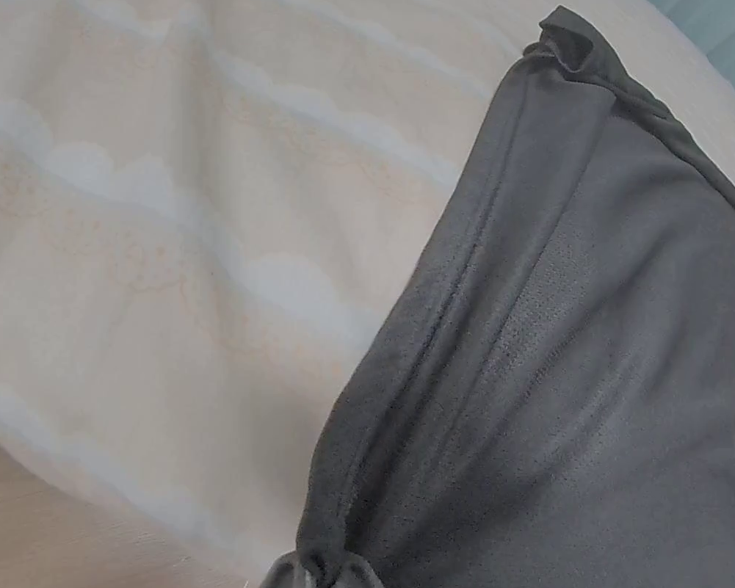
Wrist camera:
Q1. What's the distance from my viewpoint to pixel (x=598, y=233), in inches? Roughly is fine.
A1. 6 in

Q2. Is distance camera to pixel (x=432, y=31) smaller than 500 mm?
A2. yes

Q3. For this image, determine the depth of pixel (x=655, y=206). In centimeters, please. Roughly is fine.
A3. 18 cm

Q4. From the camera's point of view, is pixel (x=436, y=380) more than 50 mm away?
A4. yes

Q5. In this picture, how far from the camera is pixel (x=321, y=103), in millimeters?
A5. 144 mm

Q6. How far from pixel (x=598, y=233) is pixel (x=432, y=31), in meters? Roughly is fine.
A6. 0.14 m

